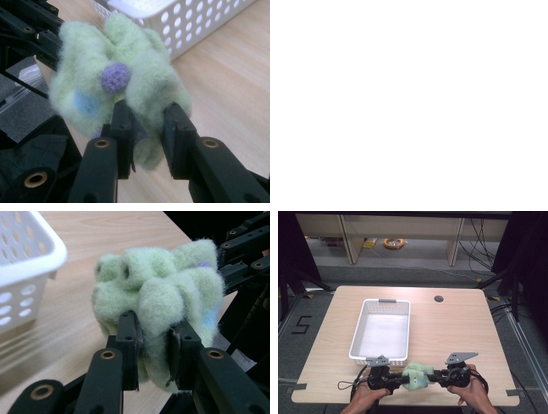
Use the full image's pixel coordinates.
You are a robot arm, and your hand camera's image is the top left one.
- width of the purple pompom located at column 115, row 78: 1.7 cm
